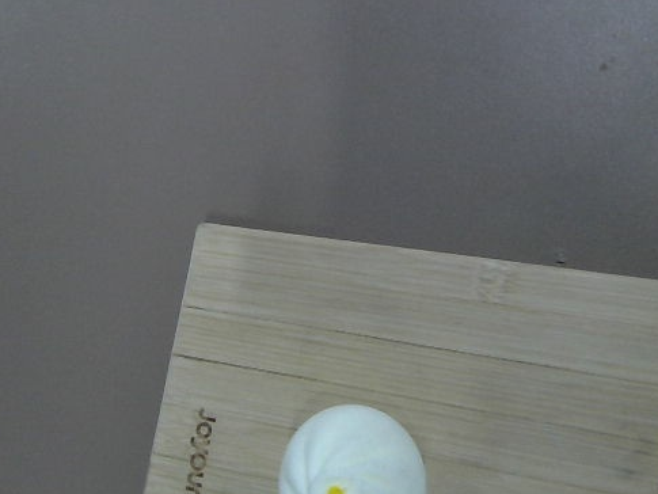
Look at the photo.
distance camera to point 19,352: 0.344 m
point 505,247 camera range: 0.288 m
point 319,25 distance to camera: 0.329 m
